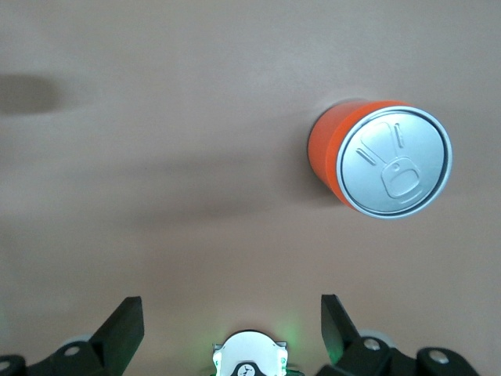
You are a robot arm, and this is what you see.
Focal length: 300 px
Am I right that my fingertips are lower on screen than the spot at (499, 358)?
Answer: no
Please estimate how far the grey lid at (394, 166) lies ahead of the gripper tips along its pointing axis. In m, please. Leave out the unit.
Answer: 0.271
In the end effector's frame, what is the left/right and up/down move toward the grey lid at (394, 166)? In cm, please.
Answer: right by 21.5, then up by 6.1
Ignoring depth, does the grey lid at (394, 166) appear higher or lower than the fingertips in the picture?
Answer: higher
